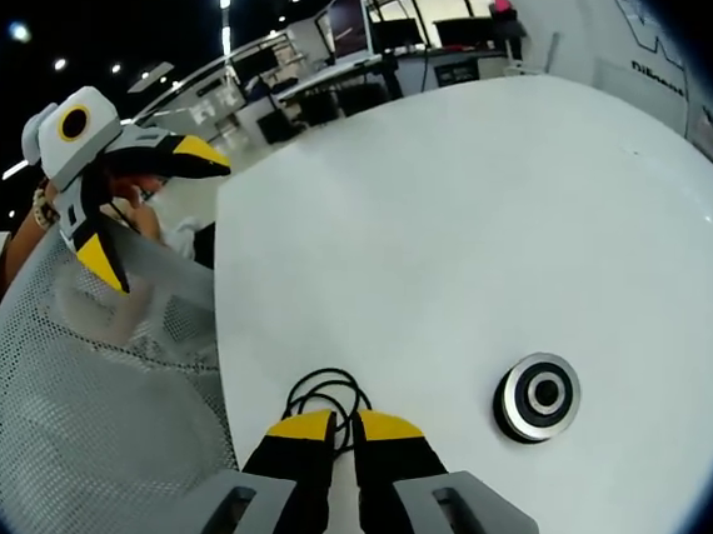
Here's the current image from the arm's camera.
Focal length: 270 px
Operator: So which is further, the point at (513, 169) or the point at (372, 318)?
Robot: The point at (513, 169), I'd say.
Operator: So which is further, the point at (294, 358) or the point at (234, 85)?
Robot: The point at (234, 85), I'd say.
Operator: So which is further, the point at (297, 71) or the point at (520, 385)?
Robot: The point at (297, 71), I'd say.
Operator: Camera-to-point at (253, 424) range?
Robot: The camera is 0.134m from the point at (253, 424).
